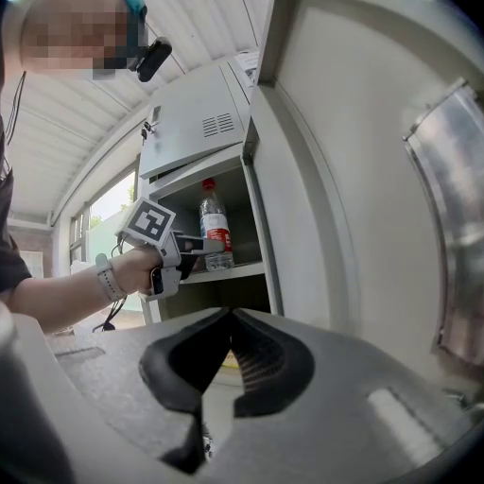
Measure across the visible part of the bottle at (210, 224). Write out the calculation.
Physical size ~ 5.7 cm
Edge pixels: (201, 226), (226, 222)
Size in the image = sqrt((226 - 201)**2 + (226 - 222)**2) = 25 px
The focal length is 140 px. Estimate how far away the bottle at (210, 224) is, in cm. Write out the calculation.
Distance from the camera = focal length * physical size / size in the image = 140 * 5.7 / 25 = 31.9 cm
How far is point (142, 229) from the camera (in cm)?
19.3
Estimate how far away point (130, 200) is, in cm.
151.5
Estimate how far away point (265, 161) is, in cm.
18.7
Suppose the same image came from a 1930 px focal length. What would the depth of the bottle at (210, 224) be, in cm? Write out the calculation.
Distance from the camera = focal length * physical size / size in the image = 1930 * 5.7 / 25 = 440.0 cm
